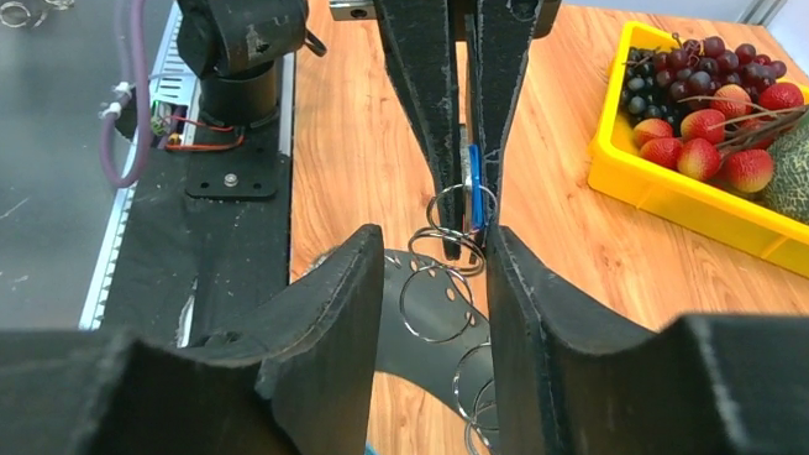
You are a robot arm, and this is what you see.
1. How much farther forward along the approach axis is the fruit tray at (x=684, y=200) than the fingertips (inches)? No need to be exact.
8
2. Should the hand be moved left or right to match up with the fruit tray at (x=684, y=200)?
right
